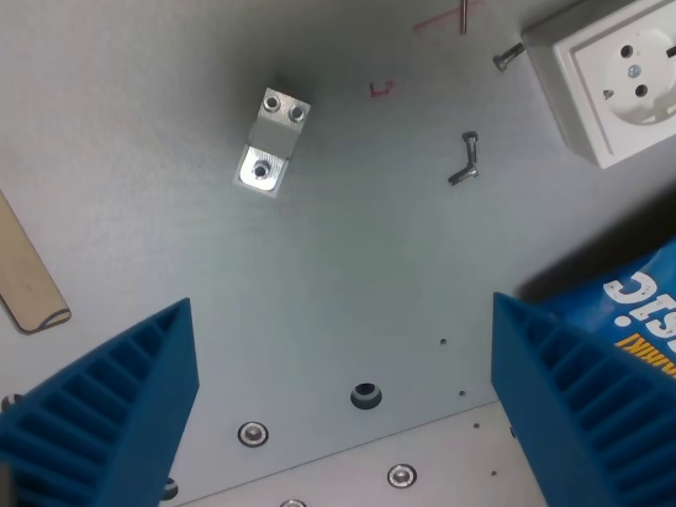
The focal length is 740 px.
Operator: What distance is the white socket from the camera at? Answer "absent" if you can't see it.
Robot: 39.7 cm
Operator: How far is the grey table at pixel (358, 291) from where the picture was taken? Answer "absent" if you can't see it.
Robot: 49.2 cm
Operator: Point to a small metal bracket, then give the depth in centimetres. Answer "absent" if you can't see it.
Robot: (273, 142), 41.7 cm
